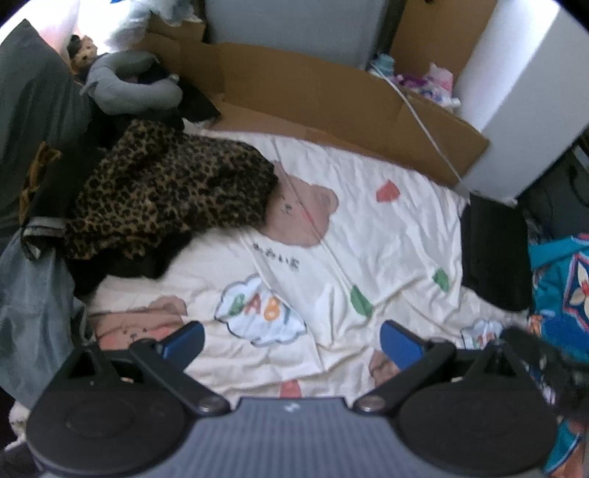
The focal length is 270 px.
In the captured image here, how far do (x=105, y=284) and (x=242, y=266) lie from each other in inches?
11.94

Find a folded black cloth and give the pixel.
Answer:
(494, 253)

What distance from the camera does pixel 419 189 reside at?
0.63 meters

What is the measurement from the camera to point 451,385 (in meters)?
0.06

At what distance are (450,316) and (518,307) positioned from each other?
0.24m

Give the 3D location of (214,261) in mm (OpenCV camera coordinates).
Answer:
(-159, 5, 532)

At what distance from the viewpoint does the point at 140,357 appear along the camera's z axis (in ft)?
0.26

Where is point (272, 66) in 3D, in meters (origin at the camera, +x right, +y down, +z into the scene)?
(-0.056, -0.490, 0.576)

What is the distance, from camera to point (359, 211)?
603 mm

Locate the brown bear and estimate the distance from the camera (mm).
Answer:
[301,213], 586 mm

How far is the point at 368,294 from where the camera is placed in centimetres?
53.7

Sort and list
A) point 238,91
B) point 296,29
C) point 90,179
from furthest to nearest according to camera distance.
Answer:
point 238,91
point 296,29
point 90,179

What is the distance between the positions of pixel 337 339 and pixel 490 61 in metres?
0.81

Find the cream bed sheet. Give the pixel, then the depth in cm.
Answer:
(386, 238), 58.5 cm

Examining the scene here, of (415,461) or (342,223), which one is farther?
(342,223)

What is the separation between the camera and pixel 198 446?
45 millimetres

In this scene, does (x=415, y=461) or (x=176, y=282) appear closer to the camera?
(x=415, y=461)

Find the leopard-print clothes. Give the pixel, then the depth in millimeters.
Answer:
[165,192], 506 millimeters

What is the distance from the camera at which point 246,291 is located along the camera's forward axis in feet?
1.69

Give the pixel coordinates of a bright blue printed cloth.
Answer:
(559,287)

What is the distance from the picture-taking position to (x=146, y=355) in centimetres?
8.3

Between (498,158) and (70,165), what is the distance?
3.280ft
